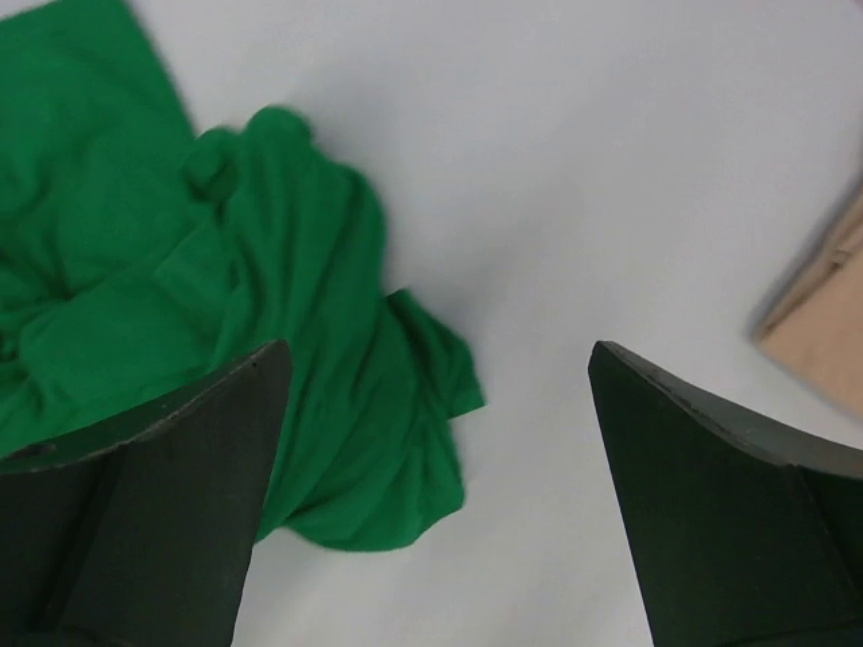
Q1. Would the green shirt at x=204, y=270 remain out ahead of the end effector after it moves 10 cm forward?
(1) No
(2) Yes
A1. 2

Q2. Is the tan shirt at x=823, y=303 within a radius of 70 cm around the gripper fingertips?
(1) Yes
(2) No
A2. 1

Q3. Is the green shirt at x=204, y=270 leftwards compared to the claw?
(1) Yes
(2) No
A3. 1

